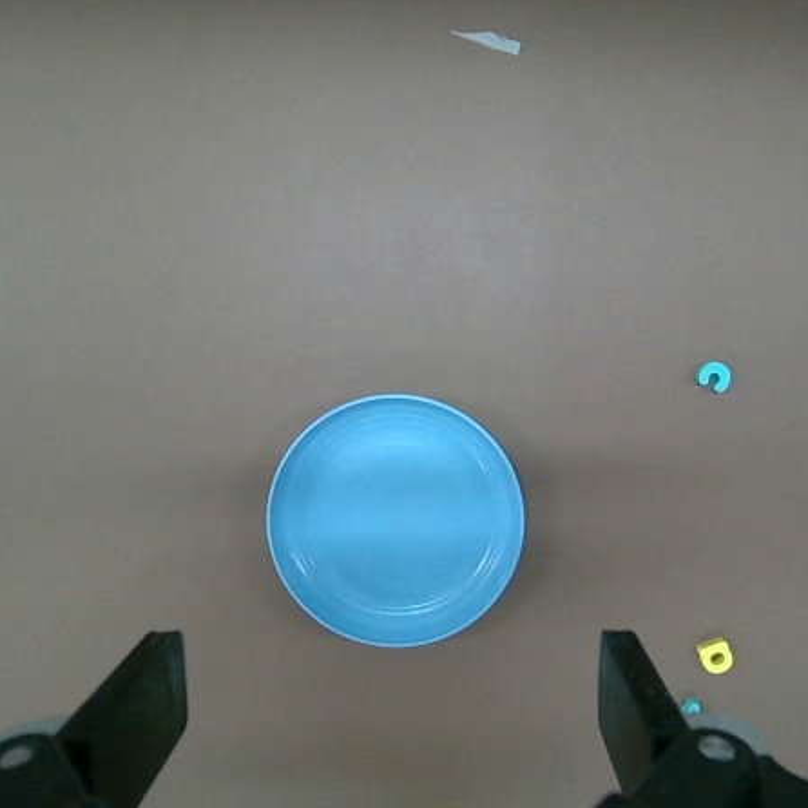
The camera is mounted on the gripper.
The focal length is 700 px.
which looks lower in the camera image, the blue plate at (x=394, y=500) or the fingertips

the fingertips

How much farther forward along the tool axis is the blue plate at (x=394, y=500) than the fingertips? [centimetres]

38.8 centimetres

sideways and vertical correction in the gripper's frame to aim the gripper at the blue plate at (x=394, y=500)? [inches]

1.0 inches to the left; 2.6 inches down

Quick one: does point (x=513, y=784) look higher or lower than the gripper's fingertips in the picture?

lower

